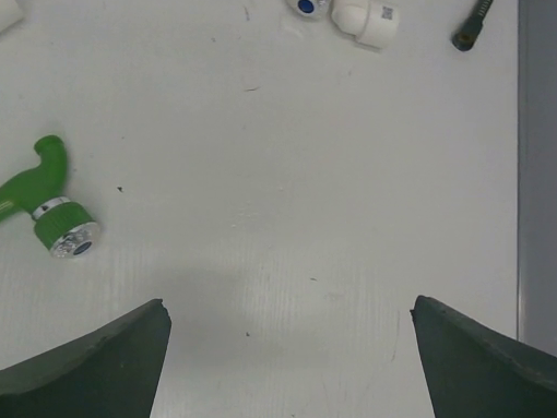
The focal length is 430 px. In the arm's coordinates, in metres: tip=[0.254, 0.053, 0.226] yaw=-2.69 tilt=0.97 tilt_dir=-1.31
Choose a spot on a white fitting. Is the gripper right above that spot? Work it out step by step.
White fitting: at (368, 19)
Going straight down, the gripper lands at: (226, 291)
Gap right in the picture ≈ 0.118 m
Gap up in the picture ≈ 0.237 m
Picture right, in the arm's axes = (cos(yaw), sin(yaw)) = (cos(-2.69), sin(-2.69)) = (-0.900, -0.436)
Picture up, in the arm's axes = (-sin(yaw), cos(yaw)) = (0.436, -0.900)
Move = gap right × picture right + gap up × picture up = 0.118 × (-0.900, -0.436) + 0.237 × (0.436, -0.900) = (-0.003, -0.265) m
New position = tip + move = (0.254, 0.053) + (-0.003, -0.265) = (0.251, -0.212) m
Length of the move = √((-0.003)² + (-0.265)²) = 0.265 m
Lined up (within 0.02 m)? 0.265 ≥ 0.02, so no
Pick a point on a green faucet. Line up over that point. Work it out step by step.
Green faucet: at (15, 201)
Going straight down, the gripper lands at: (226, 291)
Gap right in the picture ≈ -0.149 m
Gap up in the picture ≈ 0.066 m
Picture right, in the arm's axes = (cos(yaw), sin(yaw)) = (cos(-2.69), sin(-2.69)) = (-0.900, -0.436)
Picture up, in the arm's axes = (-sin(yaw), cos(yaw)) = (0.436, -0.900)
Move = gap right × picture right + gap up × picture up = -0.149 × (-0.900, -0.436) + 0.066 × (0.436, -0.900) = (0.163, 0.006) m
New position = tip + move = (0.254, 0.053) + (0.163, 0.006) = (0.417, 0.059) m
Length of the move = √(0.163² + 0.006²) = 0.163 m
Lined up before the move (within 0.02 m)? 0.163 ≥ 0.02, so no
